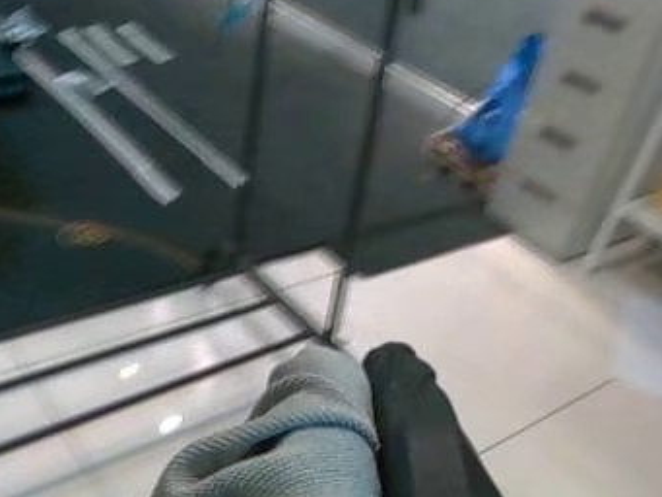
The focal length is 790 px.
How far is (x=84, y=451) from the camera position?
44.47 inches

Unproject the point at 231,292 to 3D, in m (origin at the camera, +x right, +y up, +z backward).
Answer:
(-0.191, -0.084, -1.495)

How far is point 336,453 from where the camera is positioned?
2.99 inches

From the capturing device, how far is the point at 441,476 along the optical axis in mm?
71

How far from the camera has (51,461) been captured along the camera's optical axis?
43.51 inches

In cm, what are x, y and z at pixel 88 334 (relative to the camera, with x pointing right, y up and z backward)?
(-42.0, -15.0, -132.8)

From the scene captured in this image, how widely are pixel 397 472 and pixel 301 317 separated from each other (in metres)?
1.232

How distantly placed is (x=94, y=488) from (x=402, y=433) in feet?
3.651

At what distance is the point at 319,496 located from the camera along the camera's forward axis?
7.0cm

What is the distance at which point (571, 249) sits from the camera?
187.9 centimetres

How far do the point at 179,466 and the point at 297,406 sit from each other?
0.020m

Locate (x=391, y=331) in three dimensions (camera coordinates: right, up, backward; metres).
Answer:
(0.116, -0.161, -1.523)

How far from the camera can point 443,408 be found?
86mm

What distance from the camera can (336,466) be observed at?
7.4 centimetres

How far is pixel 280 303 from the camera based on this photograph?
1333 mm
